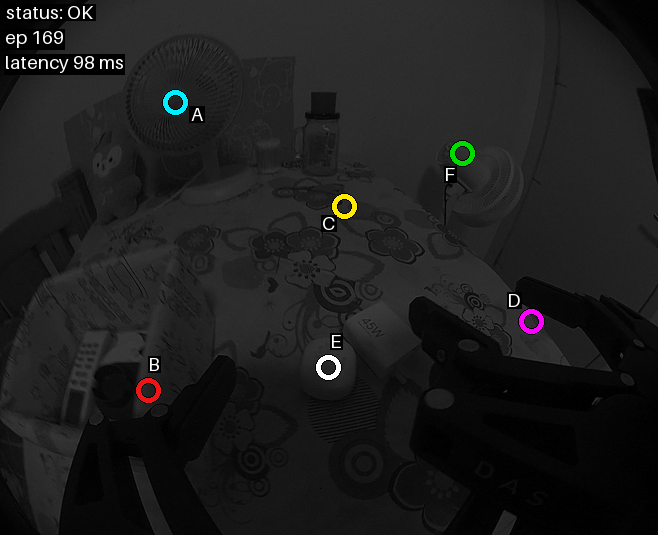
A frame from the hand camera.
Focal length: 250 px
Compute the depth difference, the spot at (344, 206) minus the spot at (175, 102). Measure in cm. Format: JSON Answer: {"value_cm": 16.9}
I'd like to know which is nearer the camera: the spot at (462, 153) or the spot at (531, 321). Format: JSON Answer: {"value": "spot at (531, 321)"}
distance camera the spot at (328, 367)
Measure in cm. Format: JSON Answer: {"value_cm": 19.0}
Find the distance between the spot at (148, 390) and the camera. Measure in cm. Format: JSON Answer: {"value_cm": 9.2}
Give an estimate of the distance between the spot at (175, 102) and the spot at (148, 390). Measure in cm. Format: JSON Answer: {"value_cm": 37.4}
